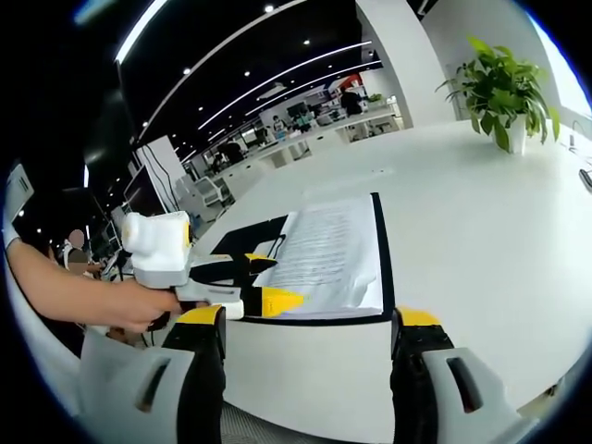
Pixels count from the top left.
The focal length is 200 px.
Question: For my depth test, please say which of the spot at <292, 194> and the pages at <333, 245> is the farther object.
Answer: The spot at <292, 194>

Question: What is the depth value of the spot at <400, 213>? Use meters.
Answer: 0.338 m

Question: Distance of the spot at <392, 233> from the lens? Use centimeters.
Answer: 30.5 cm

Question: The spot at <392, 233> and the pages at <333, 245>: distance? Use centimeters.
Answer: 10.4 cm

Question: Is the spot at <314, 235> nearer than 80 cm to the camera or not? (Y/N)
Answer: Y

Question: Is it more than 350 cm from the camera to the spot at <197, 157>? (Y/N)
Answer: Y

